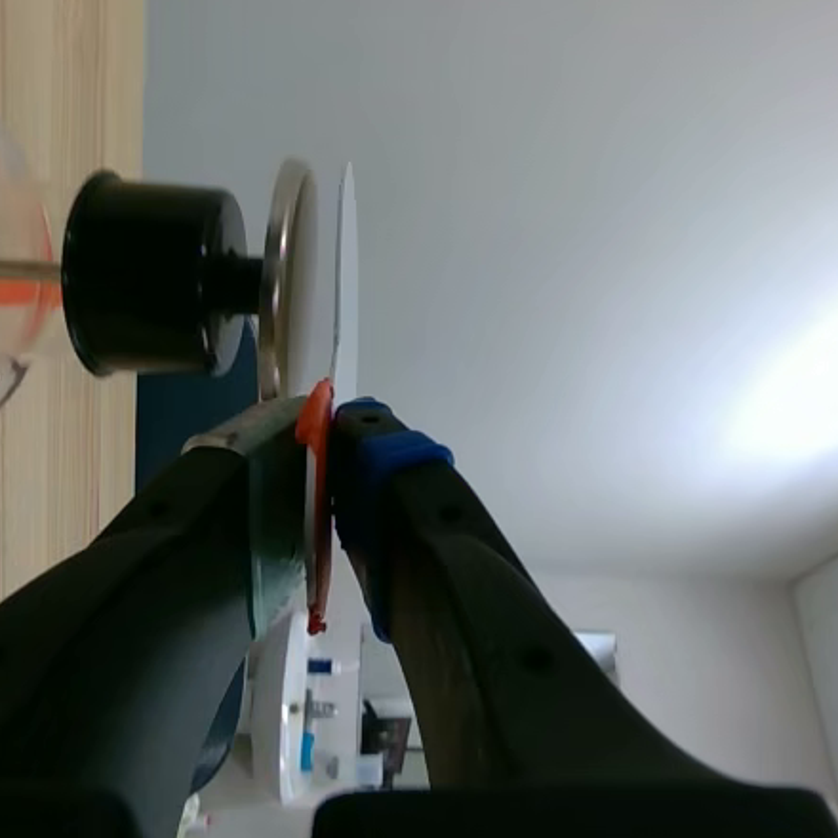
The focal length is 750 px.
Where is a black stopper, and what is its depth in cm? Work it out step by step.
Location: (160, 279)
Endpoints: (161, 185), (161, 370)
Apparent span = 370 − 185 = 185 px
Real span ≈ 3.4 cm
Distance = focal length × real span / apparent span = 750 × 3.4 / 185 = 13.8 cm
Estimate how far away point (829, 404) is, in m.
1.790
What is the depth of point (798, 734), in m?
2.533
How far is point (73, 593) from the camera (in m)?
0.068
